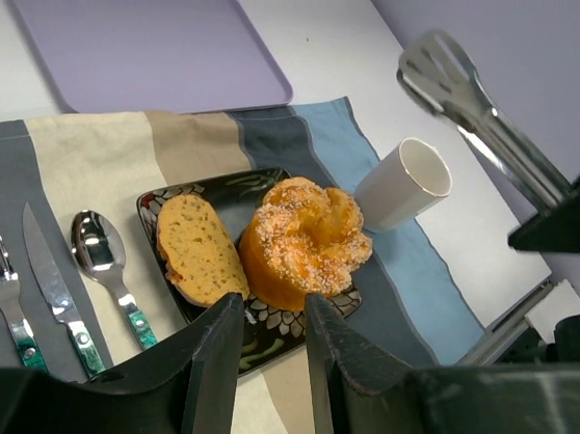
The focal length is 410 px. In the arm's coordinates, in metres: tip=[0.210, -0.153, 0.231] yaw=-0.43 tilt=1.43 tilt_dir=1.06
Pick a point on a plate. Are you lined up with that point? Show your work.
Plate: at (274, 331)
Spot straight below the gripper: (149, 399)
Offset right in the picture ~ 0.106 m
Offset up in the picture ~ 0.071 m
Picture right, in the arm's axes = (cos(yaw), sin(yaw)) = (cos(-0.43), sin(-0.43)) = (0.909, -0.417)
Picture up, in the arm's axes = (-sin(yaw), cos(yaw)) = (0.417, 0.909)
Move = offset right * picture right + offset up * picture up = 0.106 * (0.909, -0.417) + 0.071 * (0.417, 0.909) = (0.126, 0.020) m
New position = tip + move = (0.210, -0.153) + (0.126, 0.020) = (0.336, -0.133) m
Length of the move = sqrt(0.126**2 + 0.020**2) = 0.128 m
Lined up (within 0.02 m)? 0.128 >= 0.02, so no
